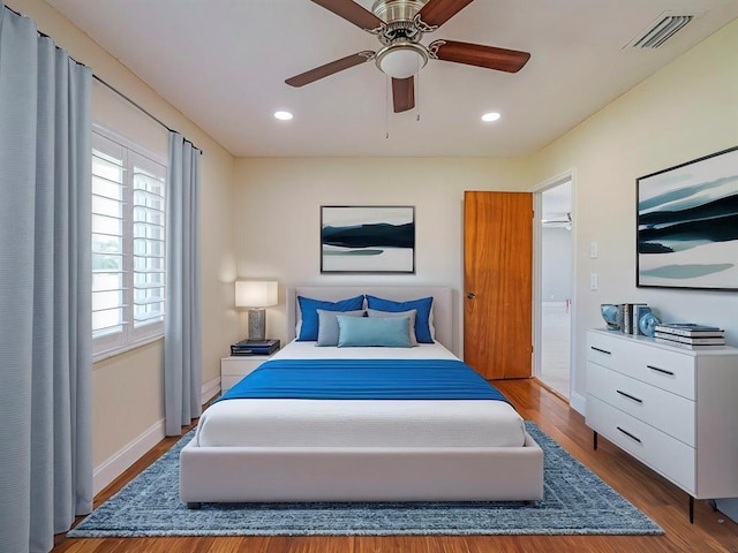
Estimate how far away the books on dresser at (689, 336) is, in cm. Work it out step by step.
Edge pixels: (653, 335), (725, 335)
Physical size ≈ 36.7 cm
Size in the image = 725 - 653 = 72 px
Focal length ≈ 400 px
Depth = focal length · physical size / size in the image = 400 · 36.7 / 72 = 203.9 cm
